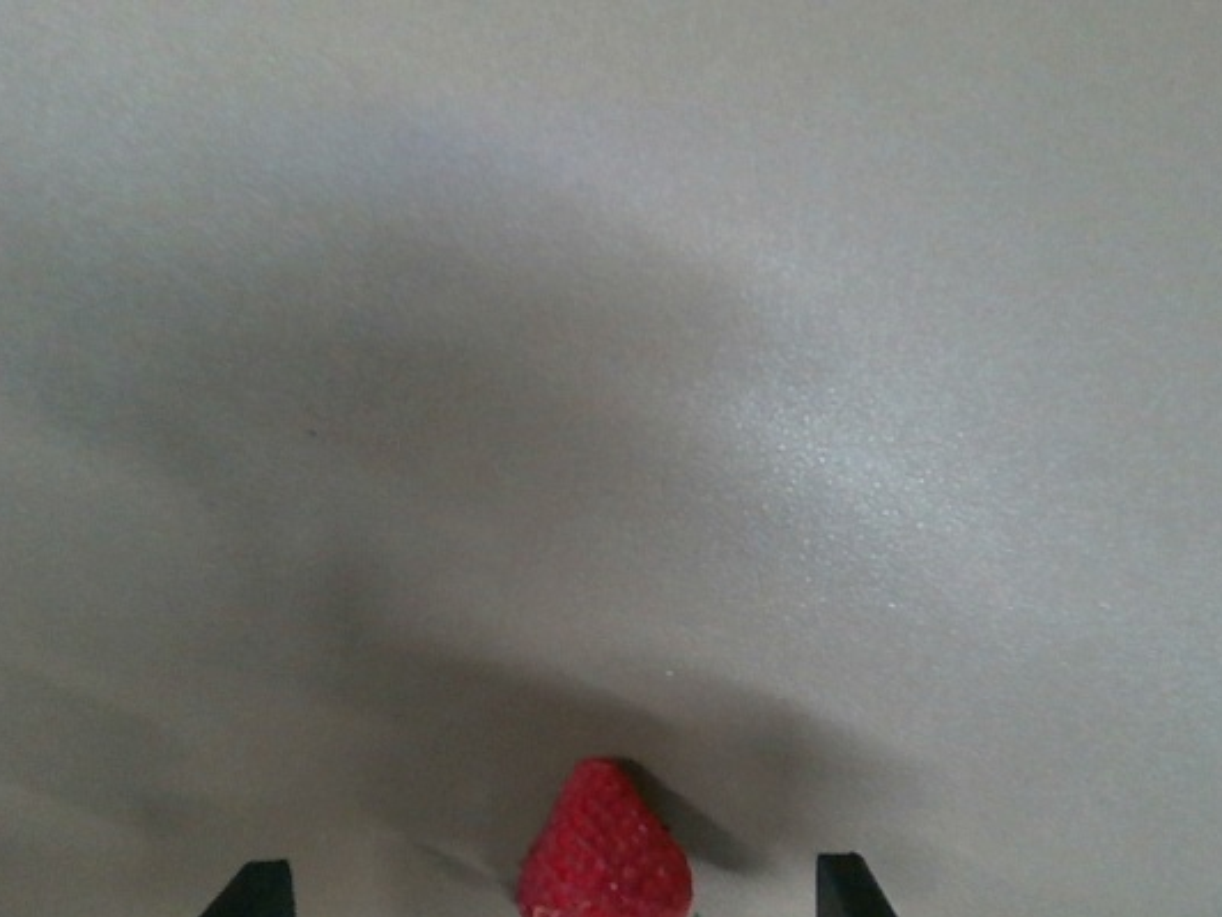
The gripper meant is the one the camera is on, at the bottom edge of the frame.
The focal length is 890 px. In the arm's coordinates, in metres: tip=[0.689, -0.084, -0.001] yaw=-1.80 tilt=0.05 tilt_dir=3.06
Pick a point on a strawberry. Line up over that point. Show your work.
Strawberry: at (602, 874)
Where the gripper would land: (558, 878)
Error right in the image ≈ 0.009 m
Error up in the image ≈ 0.010 m
Image right, in the arm's axes = (cos(yaw), sin(yaw)) = (cos(-1.80), sin(-1.80)) = (-0.227, -0.974)
Image up, in the arm's axes = (-sin(yaw), cos(yaw)) = (0.974, -0.227)
Move = error right × image right + error up × image up = 0.009 × (-0.227, -0.974) + 0.010 × (0.974, -0.227) = (0.008, -0.011) m
New position = tip + move = (0.689, -0.084) + (0.008, -0.011) = (0.697, -0.095) m
Length of the move = √(0.008² + (-0.011)²) = 0.014 m
Lined up before moving (within 0.02 m)? 0.014 < 0.02, so yes
